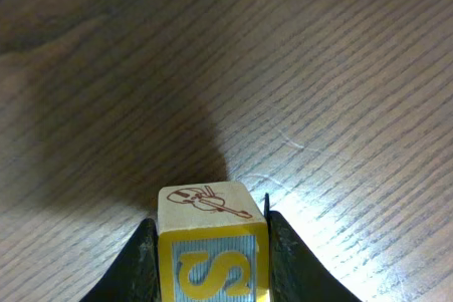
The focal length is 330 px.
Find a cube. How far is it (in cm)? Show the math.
Pixel: (213, 228)
Endpoints: (158, 246), (268, 244)
Apparent size = √((268 - 158)² + (246 - 244)²) = 110 px
Real size ≈ 2.9 cm
Depth = focal length · real size / apparent size = 330 · 2.9 / 110 = 8.7 cm
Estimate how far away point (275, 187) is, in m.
0.128
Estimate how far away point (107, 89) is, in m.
0.120
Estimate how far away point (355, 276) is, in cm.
13.4
